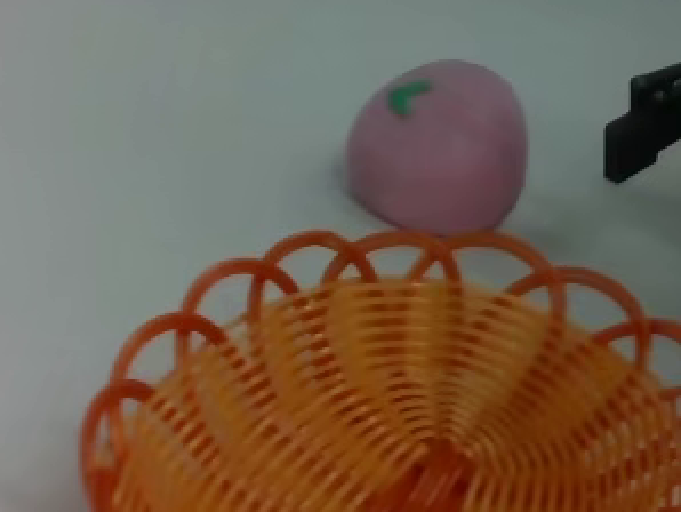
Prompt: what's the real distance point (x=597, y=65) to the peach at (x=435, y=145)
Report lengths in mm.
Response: 250 mm

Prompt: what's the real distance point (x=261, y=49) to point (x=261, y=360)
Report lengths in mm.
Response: 294 mm

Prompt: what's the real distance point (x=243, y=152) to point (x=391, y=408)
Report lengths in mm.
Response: 173 mm

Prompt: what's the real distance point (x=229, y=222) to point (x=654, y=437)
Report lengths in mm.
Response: 169 mm

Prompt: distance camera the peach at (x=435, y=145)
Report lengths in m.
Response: 0.449 m

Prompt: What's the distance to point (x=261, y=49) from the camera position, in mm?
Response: 597 mm

